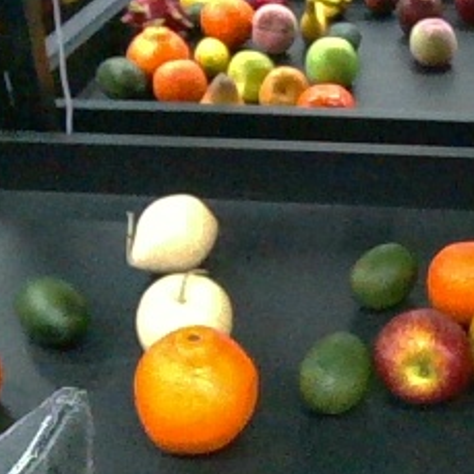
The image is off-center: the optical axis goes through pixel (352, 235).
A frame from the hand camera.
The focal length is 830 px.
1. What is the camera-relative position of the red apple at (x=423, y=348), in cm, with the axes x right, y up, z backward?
(5.9, -9.4, -68.8)
